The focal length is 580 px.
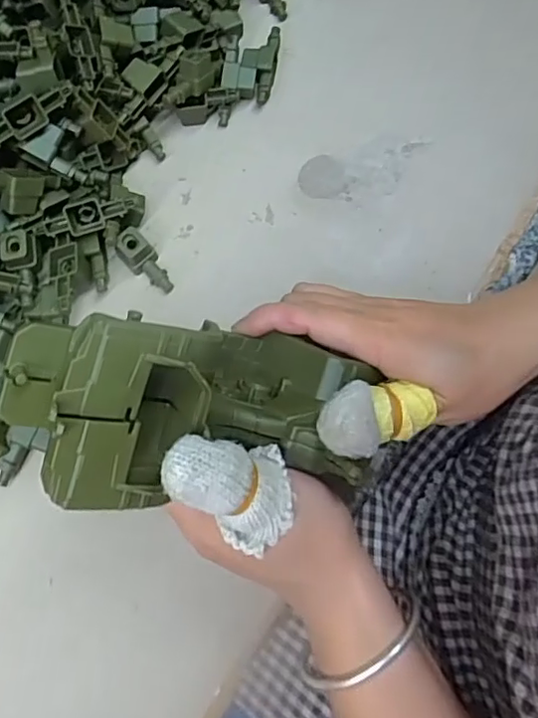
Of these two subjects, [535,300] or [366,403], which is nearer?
[366,403]

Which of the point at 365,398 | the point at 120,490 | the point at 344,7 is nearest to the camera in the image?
the point at 120,490

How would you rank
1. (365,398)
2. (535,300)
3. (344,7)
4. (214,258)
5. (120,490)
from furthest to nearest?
(344,7), (214,258), (535,300), (365,398), (120,490)

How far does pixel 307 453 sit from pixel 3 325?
0.190 m

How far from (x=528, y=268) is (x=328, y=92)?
185 mm

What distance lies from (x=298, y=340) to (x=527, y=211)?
21.4 centimetres

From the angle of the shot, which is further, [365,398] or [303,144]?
[303,144]

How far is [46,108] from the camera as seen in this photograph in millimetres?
311

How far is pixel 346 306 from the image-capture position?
298mm

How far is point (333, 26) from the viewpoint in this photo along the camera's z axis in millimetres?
420

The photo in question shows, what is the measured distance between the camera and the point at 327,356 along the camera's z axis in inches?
11.11

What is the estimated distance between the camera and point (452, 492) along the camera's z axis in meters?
0.451

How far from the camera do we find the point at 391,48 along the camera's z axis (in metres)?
0.422

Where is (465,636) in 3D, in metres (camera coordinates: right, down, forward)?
(0.122, 0.169, 0.436)

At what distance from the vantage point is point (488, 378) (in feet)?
0.958

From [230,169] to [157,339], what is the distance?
20.8 cm

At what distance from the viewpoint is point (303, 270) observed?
1.267ft

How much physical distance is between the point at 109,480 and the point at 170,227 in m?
0.197

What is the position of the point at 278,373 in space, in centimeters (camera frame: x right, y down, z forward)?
(0.4, 0.4, 30.0)

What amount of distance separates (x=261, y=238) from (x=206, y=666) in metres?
0.244

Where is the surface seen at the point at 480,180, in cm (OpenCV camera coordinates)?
(14.6, -12.7, 40.3)

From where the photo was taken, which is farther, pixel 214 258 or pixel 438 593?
pixel 438 593

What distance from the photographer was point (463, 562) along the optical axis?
439 mm
